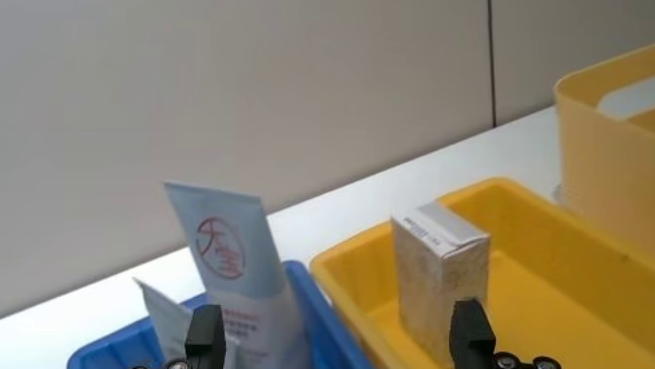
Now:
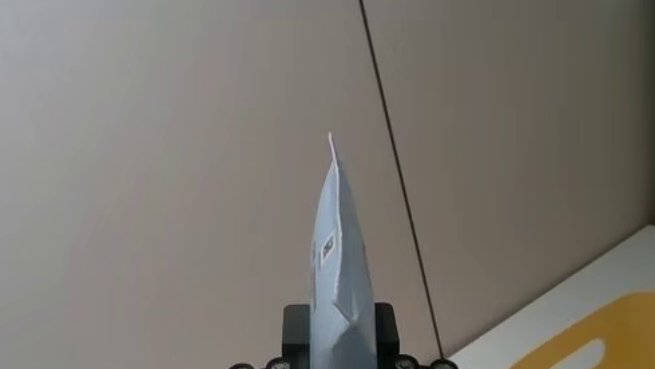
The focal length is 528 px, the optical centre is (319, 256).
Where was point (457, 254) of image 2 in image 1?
[530, 8]
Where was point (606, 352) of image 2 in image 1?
out of view
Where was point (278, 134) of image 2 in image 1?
out of view
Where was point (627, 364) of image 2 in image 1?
out of view
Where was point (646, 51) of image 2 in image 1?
out of view
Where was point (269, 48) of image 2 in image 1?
out of view
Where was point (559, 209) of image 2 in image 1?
out of view
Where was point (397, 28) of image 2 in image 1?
out of view
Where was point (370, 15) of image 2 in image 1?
out of view
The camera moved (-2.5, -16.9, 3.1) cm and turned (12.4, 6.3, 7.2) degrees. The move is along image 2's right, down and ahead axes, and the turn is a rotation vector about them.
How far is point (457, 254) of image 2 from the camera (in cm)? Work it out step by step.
In image 1: (530, 8)
Lens distortion: small
With the camera's turn undone = (530, 8) rotated by (-12.4, -6.3, -7.2) degrees = (430, 124)
Disparity in y = 124 - 254 = -130 px
Pixels from centre = 124 - 256 = -132 px
Depth = (focal length × move down - pixels from centre × move ahead) / disparity = (528 × (-16.9) - (-132) × 3.1) / (-130) = (-8923.2 - (-409.2)) / (-130) = -8514 / (-130) = 65.5 cm
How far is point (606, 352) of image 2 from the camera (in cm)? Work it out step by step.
In image 1: out of view, so can't triangulate
Depth ≈ 51.0 cm
